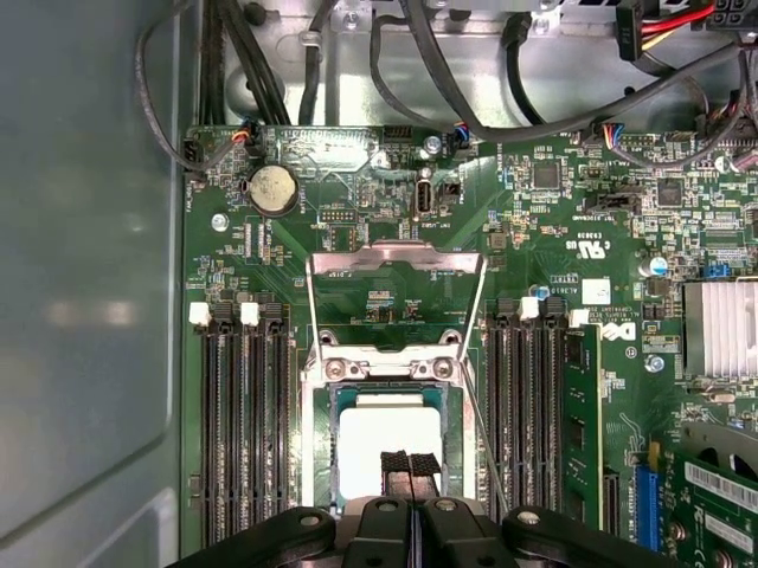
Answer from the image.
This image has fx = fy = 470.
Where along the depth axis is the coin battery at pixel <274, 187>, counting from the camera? 20.3 centimeters
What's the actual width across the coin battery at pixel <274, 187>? 2.3 centimeters
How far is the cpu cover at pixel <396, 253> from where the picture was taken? 15.3 centimeters
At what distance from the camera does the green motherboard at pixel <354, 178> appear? 21.0 centimeters
